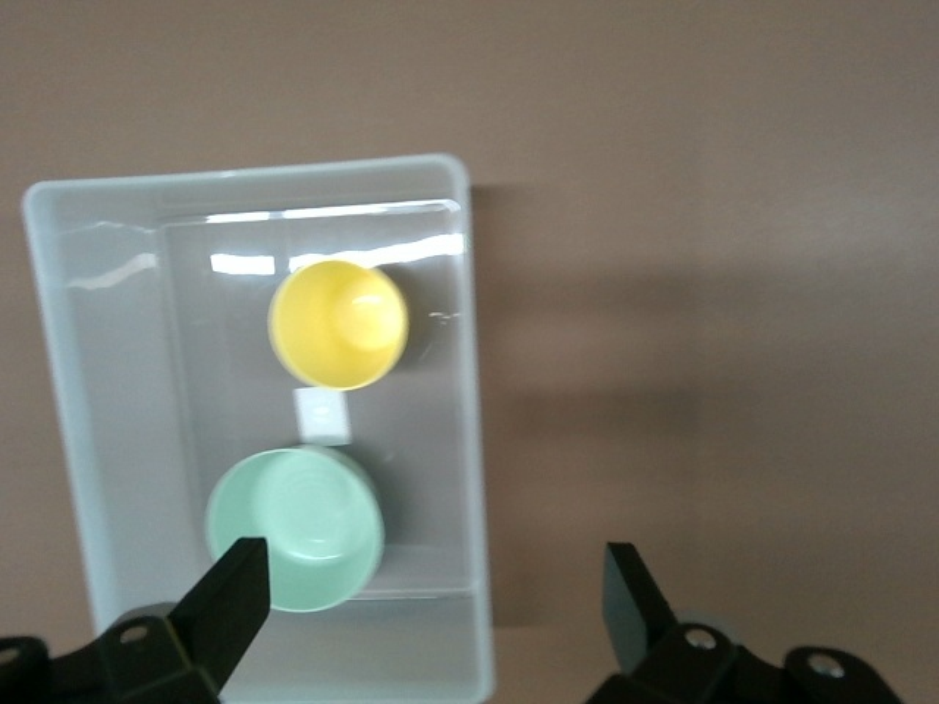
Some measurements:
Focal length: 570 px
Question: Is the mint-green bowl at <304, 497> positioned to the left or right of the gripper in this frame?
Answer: left

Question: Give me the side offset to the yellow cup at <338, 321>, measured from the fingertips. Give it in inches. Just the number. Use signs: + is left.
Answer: +3.3

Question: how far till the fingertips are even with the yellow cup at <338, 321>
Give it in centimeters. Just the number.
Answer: 23.9

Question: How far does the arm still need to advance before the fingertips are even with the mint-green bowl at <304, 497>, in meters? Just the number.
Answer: 0.264

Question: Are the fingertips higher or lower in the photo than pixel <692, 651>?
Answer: higher

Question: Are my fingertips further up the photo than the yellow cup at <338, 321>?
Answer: no

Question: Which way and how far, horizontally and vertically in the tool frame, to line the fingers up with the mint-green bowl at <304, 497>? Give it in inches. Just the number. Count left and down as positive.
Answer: (+4.7, +2.7)

